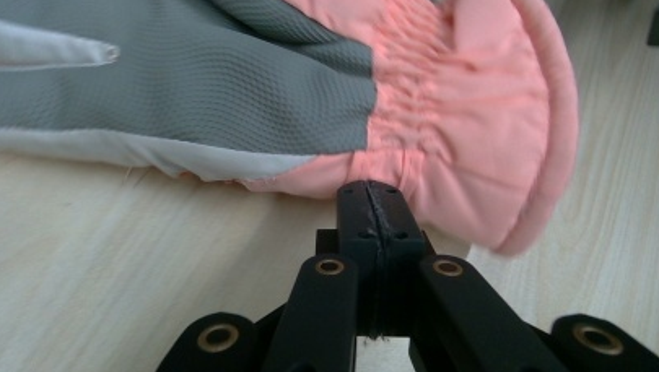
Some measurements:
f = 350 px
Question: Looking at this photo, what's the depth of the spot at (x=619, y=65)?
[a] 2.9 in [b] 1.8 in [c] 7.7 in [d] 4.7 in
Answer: c

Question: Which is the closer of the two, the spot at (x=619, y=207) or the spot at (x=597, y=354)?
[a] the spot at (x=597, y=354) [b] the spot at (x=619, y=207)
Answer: a

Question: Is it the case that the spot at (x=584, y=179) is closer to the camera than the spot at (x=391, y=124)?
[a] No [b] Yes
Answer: a

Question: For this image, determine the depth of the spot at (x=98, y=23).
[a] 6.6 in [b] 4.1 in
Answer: b

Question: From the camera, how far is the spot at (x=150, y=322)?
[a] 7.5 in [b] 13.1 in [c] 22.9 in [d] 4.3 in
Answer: d

